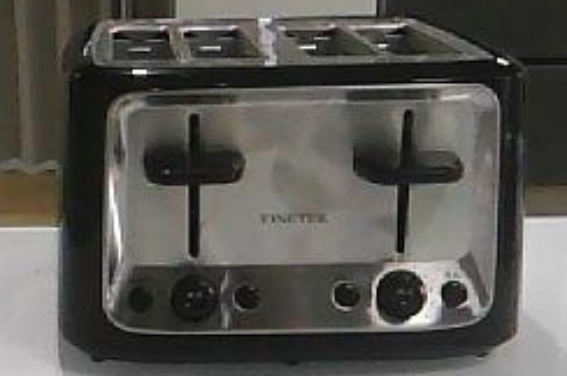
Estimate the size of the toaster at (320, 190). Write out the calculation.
True size: about 25.2 cm
Edges: (63, 190), (519, 190)
Apparent size = 519 - 63 = 456 px
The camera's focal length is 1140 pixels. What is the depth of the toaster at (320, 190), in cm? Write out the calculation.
Depth = focal length * true size / apparent size = 1140 * 25.2 / 456 = 63.0 cm
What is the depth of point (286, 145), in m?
0.616
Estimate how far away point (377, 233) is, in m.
0.634
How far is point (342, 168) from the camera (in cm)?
62.1
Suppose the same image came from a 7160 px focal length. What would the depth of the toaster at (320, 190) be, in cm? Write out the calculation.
Depth = focal length * true size / apparent size = 7160 * 25.2 / 456 = 395.7 cm
